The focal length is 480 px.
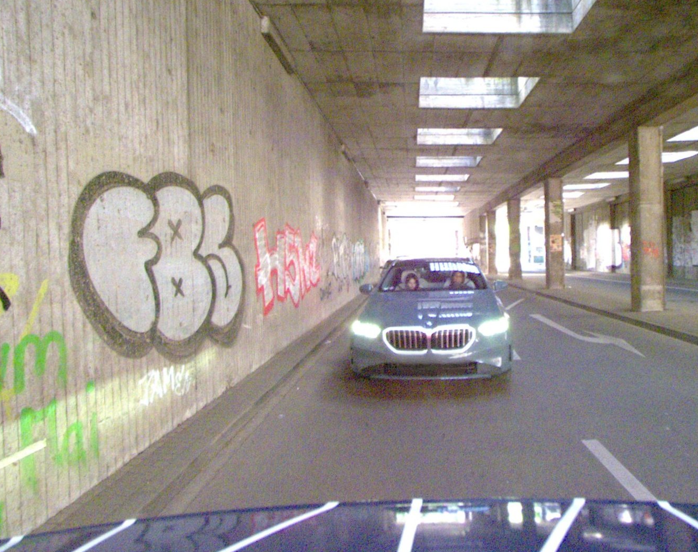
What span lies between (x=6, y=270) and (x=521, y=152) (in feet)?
47.2

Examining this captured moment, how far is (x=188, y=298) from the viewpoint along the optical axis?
15.8ft

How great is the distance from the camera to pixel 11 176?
284 cm

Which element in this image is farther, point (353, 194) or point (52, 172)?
point (353, 194)

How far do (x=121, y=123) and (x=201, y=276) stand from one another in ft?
5.72

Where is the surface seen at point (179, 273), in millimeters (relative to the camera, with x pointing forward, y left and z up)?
(4682, 1506, 28)

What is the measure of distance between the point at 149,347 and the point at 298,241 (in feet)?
17.2

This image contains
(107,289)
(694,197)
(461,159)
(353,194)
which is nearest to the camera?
(107,289)

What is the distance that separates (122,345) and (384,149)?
12.2m

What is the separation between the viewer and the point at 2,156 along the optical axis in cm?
280

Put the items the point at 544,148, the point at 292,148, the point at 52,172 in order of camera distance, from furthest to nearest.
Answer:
the point at 544,148, the point at 292,148, the point at 52,172

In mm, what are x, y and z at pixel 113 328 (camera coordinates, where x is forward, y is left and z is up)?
(3692, 1621, -363)

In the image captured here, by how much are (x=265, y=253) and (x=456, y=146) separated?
9.27 meters

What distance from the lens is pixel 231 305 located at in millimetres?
5882

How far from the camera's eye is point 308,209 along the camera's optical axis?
1006 cm

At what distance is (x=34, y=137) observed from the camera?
2993mm

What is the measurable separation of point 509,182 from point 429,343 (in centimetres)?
1812

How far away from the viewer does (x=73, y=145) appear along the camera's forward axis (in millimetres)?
3303

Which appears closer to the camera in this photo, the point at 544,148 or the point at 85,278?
the point at 85,278

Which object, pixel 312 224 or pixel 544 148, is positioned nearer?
pixel 312 224

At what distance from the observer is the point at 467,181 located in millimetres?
21023

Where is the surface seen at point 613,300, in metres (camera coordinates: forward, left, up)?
(13.27, -7.90, -0.73)

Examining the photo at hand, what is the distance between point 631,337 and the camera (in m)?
8.24
